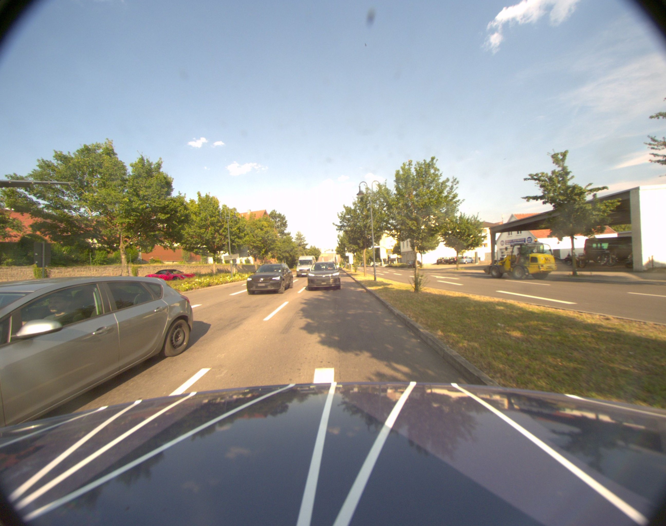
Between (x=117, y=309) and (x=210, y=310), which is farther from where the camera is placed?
(x=210, y=310)

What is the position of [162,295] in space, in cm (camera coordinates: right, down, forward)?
(-296, 51, 402)

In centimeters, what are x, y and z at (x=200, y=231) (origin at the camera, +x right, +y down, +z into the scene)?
(-1226, -310, 2141)

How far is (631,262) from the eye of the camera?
14.7m

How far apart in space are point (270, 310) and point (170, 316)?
4.63m

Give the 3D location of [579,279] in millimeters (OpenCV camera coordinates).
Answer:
(14835, 838, 14134)

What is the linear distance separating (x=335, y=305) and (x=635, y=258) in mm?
19553

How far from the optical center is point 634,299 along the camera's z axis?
26.4 ft

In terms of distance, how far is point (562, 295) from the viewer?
30.4 ft

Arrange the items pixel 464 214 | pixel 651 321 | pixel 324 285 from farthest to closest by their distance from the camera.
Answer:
pixel 464 214 > pixel 324 285 > pixel 651 321

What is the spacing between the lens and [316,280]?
12.4m

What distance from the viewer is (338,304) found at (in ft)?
30.2

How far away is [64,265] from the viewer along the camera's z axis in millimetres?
20878

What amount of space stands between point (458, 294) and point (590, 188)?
13.2 meters

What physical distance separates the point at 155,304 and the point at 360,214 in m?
16.8

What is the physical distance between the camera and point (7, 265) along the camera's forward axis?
17.9 meters

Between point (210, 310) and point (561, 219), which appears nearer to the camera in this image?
point (210, 310)

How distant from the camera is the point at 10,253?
59.2ft

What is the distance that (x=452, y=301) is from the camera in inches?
319

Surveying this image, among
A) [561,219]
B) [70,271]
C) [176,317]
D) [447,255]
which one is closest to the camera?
[176,317]

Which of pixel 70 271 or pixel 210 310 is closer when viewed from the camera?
pixel 210 310

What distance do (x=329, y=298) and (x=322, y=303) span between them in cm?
124

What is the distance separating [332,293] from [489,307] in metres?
7.16
